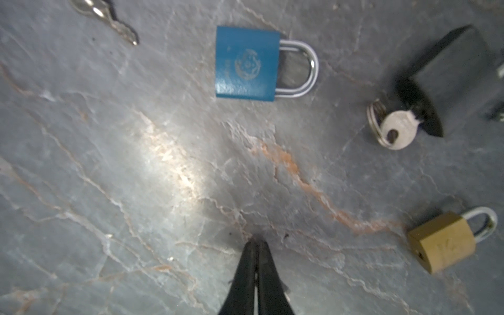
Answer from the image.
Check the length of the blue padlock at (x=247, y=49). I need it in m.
0.042
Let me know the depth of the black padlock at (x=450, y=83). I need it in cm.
7.3
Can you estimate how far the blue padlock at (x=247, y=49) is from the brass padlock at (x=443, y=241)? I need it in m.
0.129
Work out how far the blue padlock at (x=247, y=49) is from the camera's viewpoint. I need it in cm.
6.8
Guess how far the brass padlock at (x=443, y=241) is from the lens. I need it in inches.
3.5
